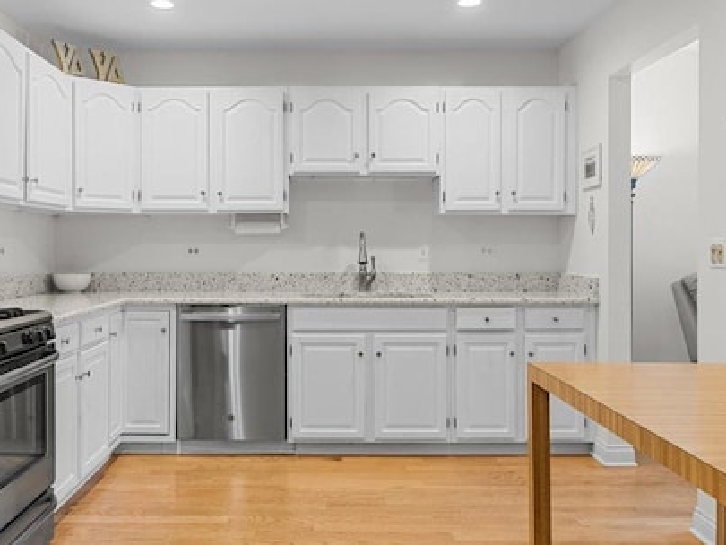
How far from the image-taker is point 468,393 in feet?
14.0

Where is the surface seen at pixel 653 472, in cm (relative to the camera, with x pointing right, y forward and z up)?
(158, 404, -109)

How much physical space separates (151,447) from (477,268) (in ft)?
7.92

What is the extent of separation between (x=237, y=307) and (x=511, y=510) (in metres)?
1.84

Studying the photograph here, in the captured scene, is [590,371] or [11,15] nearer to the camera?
[590,371]

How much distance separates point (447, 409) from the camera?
4.26 m

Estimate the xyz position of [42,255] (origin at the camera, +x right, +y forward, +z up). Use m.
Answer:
(-2.08, 4.48, 0.11)

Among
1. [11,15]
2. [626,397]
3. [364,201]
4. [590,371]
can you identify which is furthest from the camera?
[364,201]

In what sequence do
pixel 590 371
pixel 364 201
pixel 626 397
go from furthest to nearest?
pixel 364 201, pixel 590 371, pixel 626 397

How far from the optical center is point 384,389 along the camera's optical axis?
13.9ft

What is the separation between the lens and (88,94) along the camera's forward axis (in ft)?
13.5

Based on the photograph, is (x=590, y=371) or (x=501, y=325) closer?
(x=590, y=371)

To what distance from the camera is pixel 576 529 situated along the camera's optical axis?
125 inches

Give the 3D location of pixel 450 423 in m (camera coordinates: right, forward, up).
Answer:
(0.51, 4.26, -0.89)

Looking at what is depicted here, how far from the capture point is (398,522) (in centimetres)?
320

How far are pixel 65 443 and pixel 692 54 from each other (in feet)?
16.5

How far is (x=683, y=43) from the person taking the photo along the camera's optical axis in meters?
3.45

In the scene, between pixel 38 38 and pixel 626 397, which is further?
pixel 38 38

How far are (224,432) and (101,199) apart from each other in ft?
5.19

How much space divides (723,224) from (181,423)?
2.98 meters

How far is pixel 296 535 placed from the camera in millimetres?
3020

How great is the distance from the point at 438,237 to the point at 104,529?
281 centimetres

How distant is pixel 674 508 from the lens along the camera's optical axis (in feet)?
11.4
